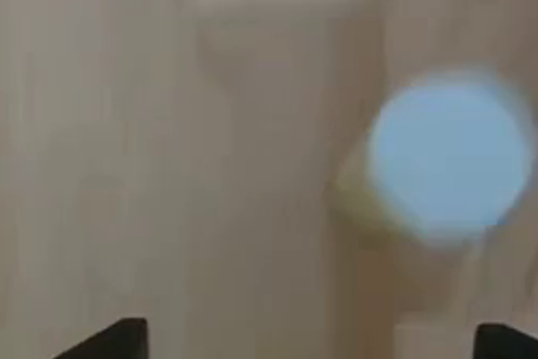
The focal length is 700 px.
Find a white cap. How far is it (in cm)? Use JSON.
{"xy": [454, 139], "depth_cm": 11.5}
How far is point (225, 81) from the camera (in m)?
0.177
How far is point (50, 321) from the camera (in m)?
0.174
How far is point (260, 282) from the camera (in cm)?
17.7
